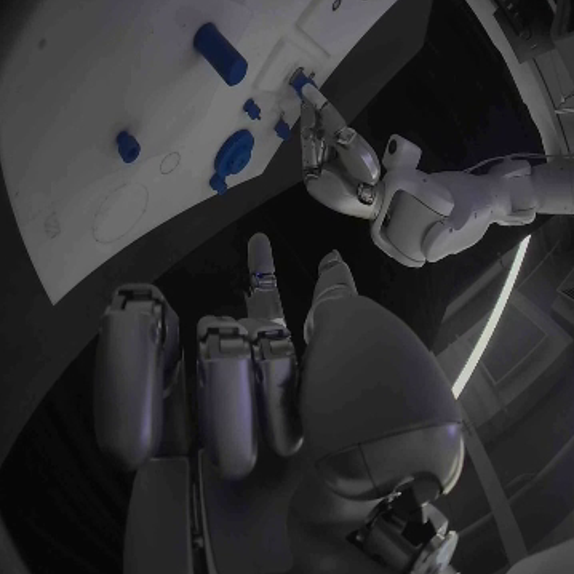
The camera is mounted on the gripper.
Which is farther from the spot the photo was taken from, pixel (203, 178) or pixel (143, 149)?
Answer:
Pixel (203, 178)
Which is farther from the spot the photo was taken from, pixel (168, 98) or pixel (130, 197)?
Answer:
Pixel (130, 197)
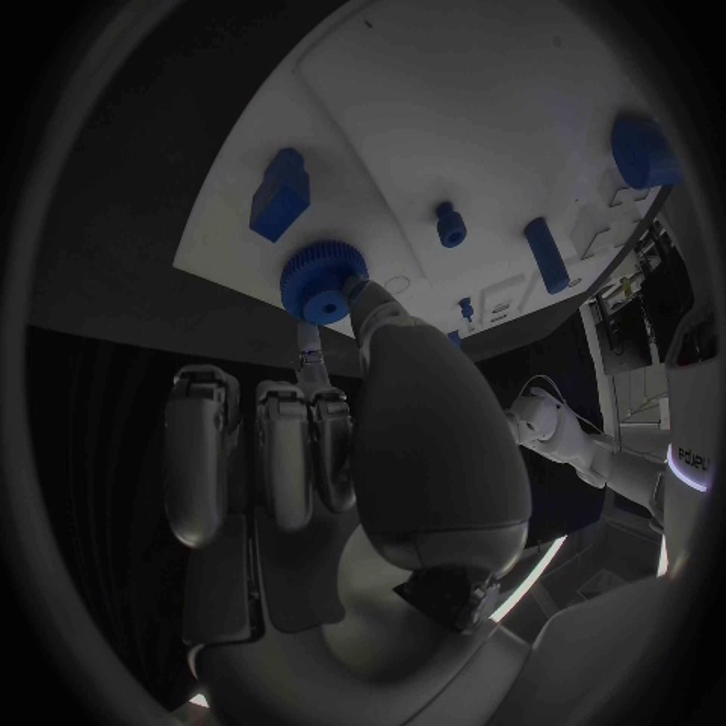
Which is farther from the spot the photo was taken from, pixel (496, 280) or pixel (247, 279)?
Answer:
Pixel (496, 280)
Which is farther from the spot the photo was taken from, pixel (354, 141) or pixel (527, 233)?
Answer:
Pixel (527, 233)
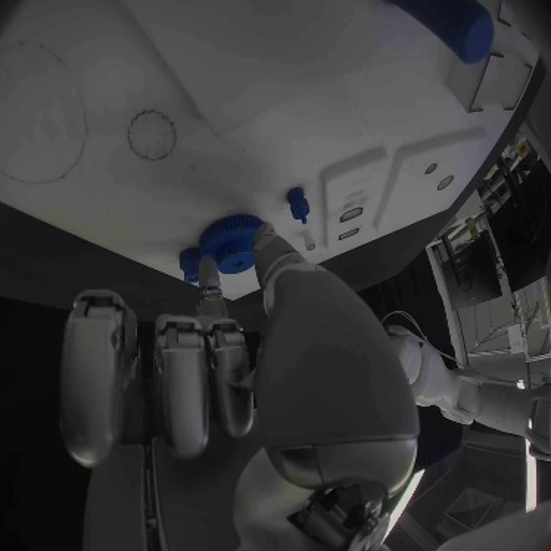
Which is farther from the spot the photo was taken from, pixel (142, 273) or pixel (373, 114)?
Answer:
Pixel (142, 273)
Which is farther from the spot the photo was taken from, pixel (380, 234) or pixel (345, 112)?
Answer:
Pixel (380, 234)
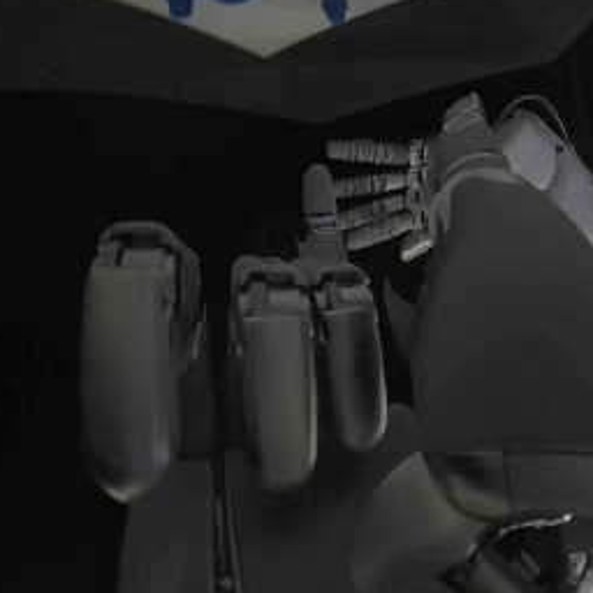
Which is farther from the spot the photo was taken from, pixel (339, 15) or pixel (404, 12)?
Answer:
Pixel (404, 12)
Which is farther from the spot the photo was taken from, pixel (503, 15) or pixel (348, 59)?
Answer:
Pixel (348, 59)
